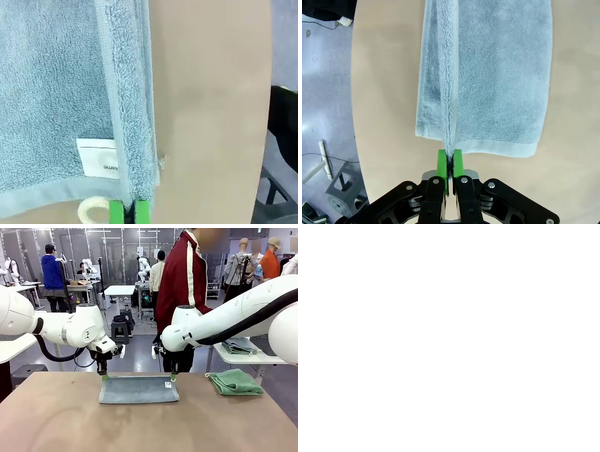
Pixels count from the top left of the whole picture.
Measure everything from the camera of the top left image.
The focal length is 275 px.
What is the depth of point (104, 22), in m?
0.126
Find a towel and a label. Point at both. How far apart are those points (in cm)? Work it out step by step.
Towel: at (25, 79), depth: about 17.5 cm
Label: at (96, 157), depth: about 19.5 cm
Gap across the image: about 7.1 cm
Depth gap = 19.5 - 17.5 = 2.0 cm
Straight-line distance = sqrt(gap across the image^2 + depth gap^2) = sqrt(7.1^2 + 2.0^2) = 7.4 cm
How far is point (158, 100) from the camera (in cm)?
19.3
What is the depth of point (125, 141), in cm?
13.8
